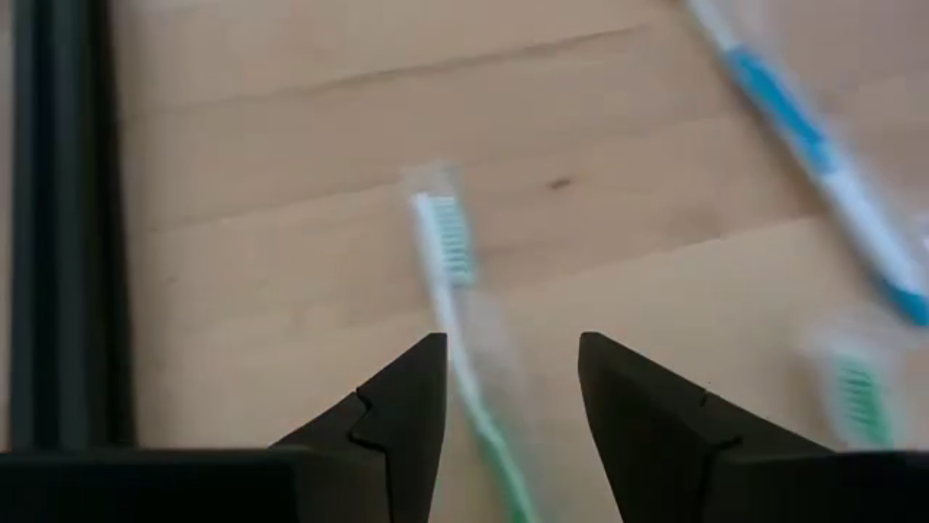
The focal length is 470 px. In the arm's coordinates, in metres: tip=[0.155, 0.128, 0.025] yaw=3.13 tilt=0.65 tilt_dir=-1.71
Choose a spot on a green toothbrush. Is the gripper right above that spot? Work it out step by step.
Green toothbrush: at (452, 276)
Where the gripper would land: (493, 361)
Gap right in the picture ≈ -0.012 m
Gap up in the picture ≈ 0.026 m
Picture right, in the arm's axes = (cos(yaw), sin(yaw)) = (cos(3.13), sin(3.13)) = (-1.000, 0.012)
Picture up, in the arm's axes = (-sin(yaw), cos(yaw)) = (-0.012, -1.000)
Move = gap right * picture right + gap up * picture up = -0.012 * (-1.000, 0.012) + 0.026 * (-0.012, -1.000) = (0.012, -0.026) m
New position = tip + move = (0.155, 0.128) + (0.012, -0.026) = (0.167, 0.102) m
Length of the move = sqrt(0.012^2 + (-0.026)^2) = 0.029 m
Lined up (within 0.02 m)? 0.029 >= 0.02, so no
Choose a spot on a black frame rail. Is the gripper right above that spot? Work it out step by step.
Black frame rail: at (66, 218)
Where the gripper would land: (493, 361)
Gap right in the picture ≈ -0.124 m
Gap up in the picture ≈ 0.040 m
Picture right, in the arm's axes = (cos(yaw), sin(yaw)) = (cos(3.13), sin(3.13)) = (-1.000, 0.012)
Picture up, in the arm's axes = (-sin(yaw), cos(yaw)) = (-0.012, -1.000)
Move = gap right * picture right + gap up * picture up = -0.124 * (-1.000, 0.012) + 0.040 * (-0.012, -1.000) = (0.124, -0.041) m
New position = tip + move = (0.155, 0.128) + (0.124, -0.041) = (0.279, 0.087) m
Length of the move = sqrt(0.124^2 + (-0.041)^2) = 0.131 m
Lined up (within 0.02 m)? 0.131 >= 0.02, so no
